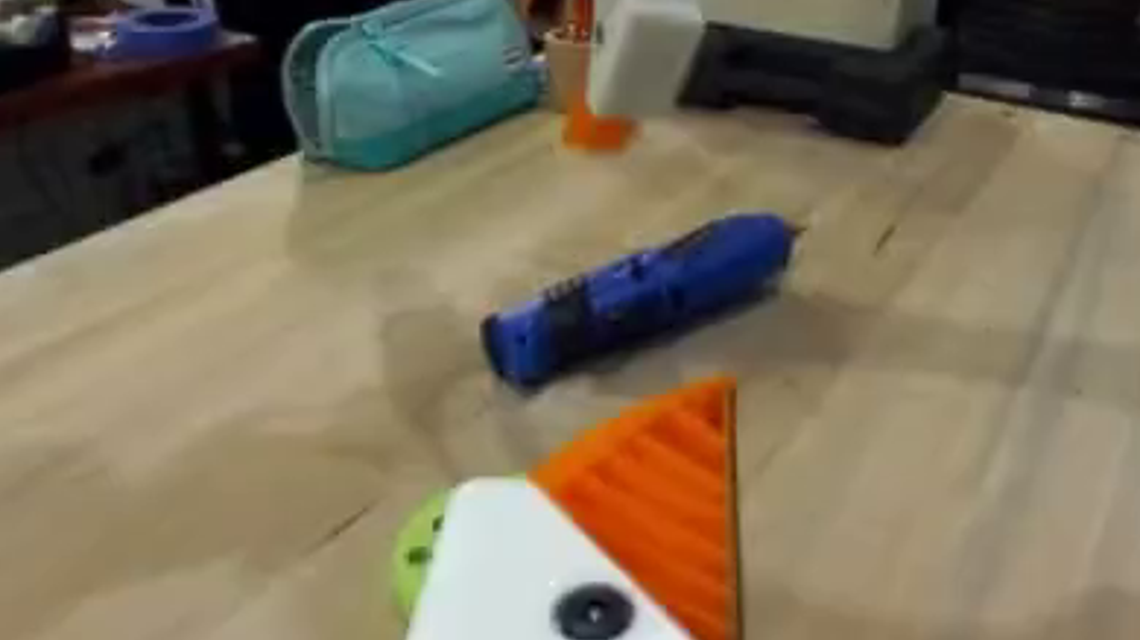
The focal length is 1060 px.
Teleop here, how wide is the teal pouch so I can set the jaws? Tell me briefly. 0.108 m or so.
